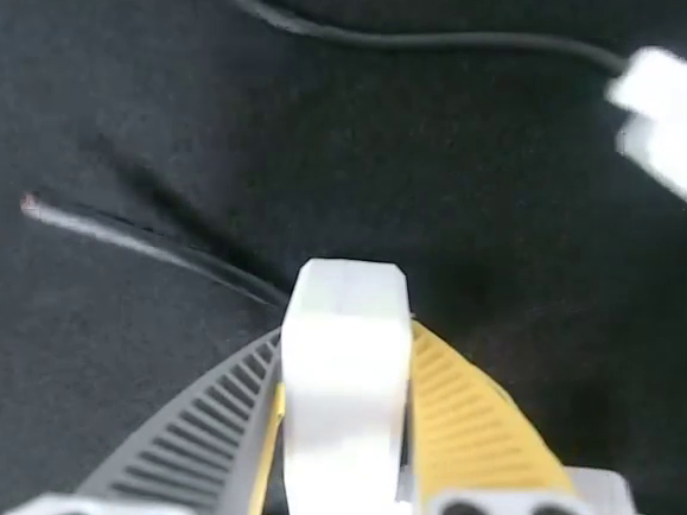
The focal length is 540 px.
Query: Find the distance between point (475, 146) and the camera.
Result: Its depth is about 10.8 cm.
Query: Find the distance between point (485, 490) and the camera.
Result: Its depth is about 7.9 cm.
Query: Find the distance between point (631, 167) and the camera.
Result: Its depth is about 10.8 cm.
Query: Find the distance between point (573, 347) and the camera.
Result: Its depth is about 12.1 cm.
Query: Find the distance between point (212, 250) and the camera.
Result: Its depth is about 11.8 cm.
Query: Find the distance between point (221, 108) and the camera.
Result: Its depth is about 10.8 cm.
